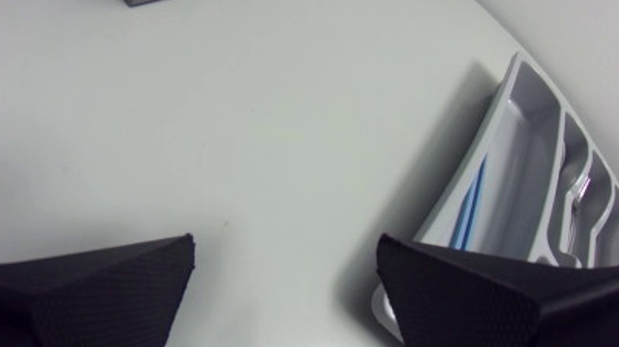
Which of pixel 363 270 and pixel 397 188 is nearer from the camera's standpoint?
pixel 363 270

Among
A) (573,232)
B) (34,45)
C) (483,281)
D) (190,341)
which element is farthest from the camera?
(573,232)

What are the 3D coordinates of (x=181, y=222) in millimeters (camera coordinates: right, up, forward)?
(-68, -27, 177)

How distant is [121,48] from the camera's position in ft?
0.684

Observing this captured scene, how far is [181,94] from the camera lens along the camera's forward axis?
0.695 ft

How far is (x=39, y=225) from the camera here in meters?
0.142

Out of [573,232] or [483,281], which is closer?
[483,281]

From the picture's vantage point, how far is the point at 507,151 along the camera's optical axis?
1.090 feet

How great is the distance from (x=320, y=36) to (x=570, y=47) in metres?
0.523

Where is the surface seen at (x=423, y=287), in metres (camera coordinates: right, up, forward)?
(0.029, -0.029, 0.082)

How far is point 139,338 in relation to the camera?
0.070 metres

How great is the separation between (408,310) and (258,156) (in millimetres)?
146

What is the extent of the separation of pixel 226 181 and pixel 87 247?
0.287 ft

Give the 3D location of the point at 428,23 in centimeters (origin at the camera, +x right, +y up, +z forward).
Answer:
(15.2, 18.5, 39.5)

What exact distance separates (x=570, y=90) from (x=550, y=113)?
0.301m

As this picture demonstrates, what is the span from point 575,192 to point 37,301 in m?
0.439

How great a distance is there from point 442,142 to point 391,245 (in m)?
0.218

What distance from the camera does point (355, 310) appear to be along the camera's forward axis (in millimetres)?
193

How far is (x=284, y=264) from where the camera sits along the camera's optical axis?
190 millimetres

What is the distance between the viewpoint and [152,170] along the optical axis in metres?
0.183

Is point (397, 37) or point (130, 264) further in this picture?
point (397, 37)

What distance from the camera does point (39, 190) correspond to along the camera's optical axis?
0.489ft

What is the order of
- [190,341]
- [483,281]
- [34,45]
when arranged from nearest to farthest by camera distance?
[483,281] < [190,341] < [34,45]
